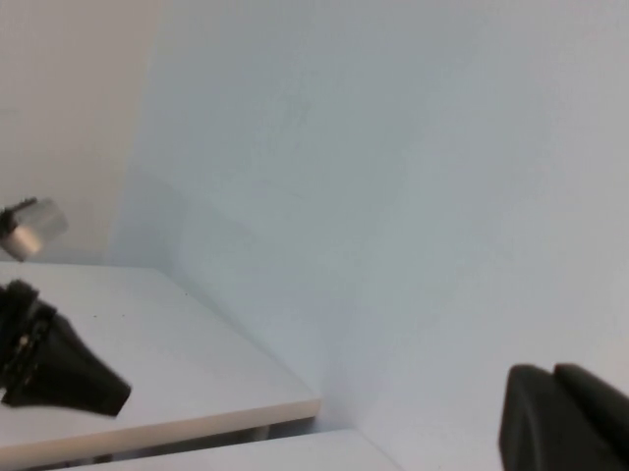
Q: depth from camera for point (217, 326)
I need it in centimetres. A rough figure will do. Number only.
A: 101
Q: Compare the depth of point (442, 390) and point (601, 16); which is closer to the camera?
A: point (601, 16)
Q: Could you estimate how far point (505, 271) is from the camera in centimetres? A rough figure will do. Number only.
A: 66
Q: Point (273, 363) — depth in centimetres? A rough figure will do. Number only.
A: 92
